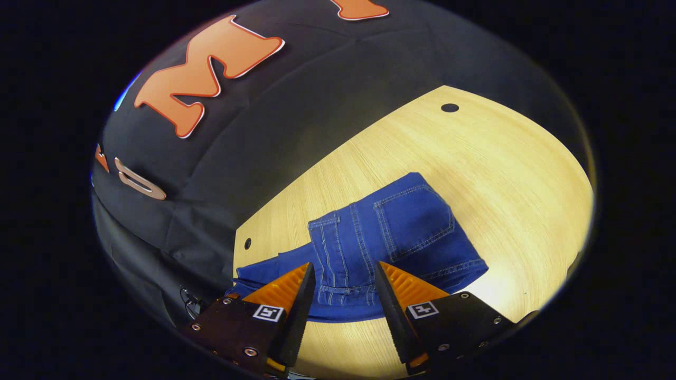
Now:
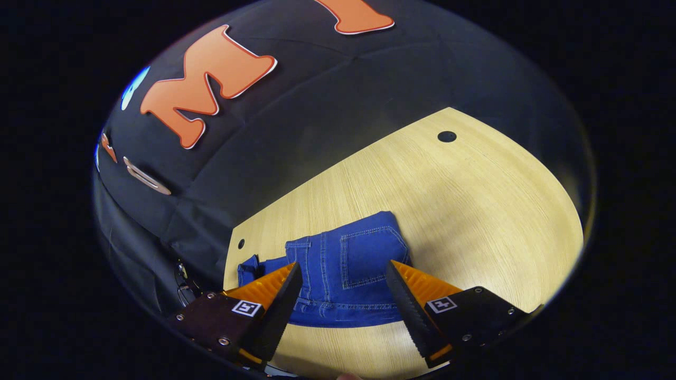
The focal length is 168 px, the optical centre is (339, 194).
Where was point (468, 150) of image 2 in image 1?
[472, 117]
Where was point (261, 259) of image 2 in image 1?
[274, 255]
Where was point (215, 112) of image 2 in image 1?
[217, 93]
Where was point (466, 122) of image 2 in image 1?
[463, 96]
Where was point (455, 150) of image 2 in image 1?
[461, 118]
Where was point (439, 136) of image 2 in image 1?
[442, 108]
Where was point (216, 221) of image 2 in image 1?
[217, 223]
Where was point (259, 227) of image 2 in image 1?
[266, 222]
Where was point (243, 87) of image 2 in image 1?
[248, 66]
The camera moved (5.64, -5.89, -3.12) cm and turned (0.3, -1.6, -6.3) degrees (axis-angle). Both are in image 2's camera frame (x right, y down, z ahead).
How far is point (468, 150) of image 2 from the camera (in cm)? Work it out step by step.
Match in image 1: (472, 117)
Lens distortion: too large to triangulate
Estimated depth ≈ 29.9 cm
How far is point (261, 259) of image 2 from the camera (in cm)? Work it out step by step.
Match in image 1: (274, 255)
Lens distortion: too large to triangulate
Estimated depth ≈ 47.7 cm
